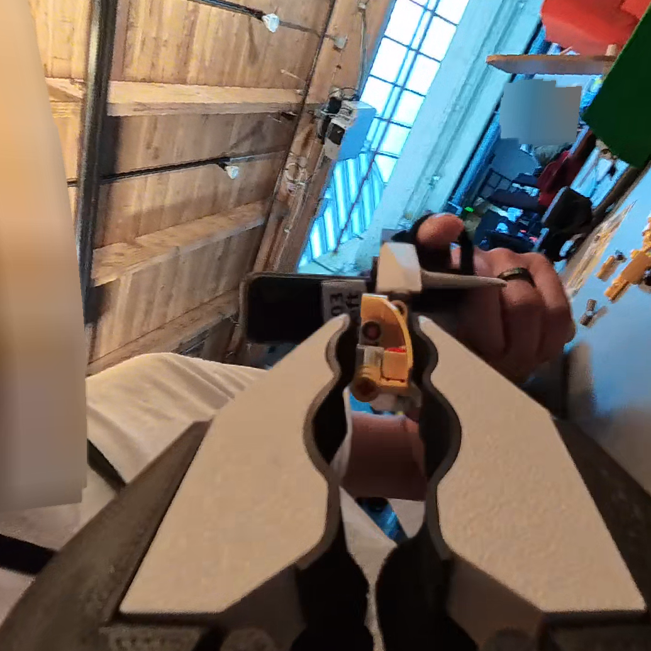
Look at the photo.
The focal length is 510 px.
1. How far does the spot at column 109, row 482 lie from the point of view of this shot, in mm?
356mm
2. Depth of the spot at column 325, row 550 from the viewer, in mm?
69mm
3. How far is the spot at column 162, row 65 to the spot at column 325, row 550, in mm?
4339mm
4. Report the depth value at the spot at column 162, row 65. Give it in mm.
3880mm
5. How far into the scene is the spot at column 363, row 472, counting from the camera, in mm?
467mm
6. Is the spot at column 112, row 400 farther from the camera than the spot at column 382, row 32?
no
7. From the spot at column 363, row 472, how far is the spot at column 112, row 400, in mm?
224mm
